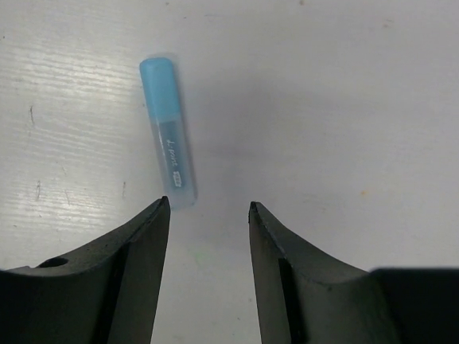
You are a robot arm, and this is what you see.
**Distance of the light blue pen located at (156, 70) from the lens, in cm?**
Approximately 22.0 cm.

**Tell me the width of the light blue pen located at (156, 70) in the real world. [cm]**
2.2 cm

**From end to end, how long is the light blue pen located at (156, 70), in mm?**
I'd put the light blue pen located at (156, 70) at 116 mm.

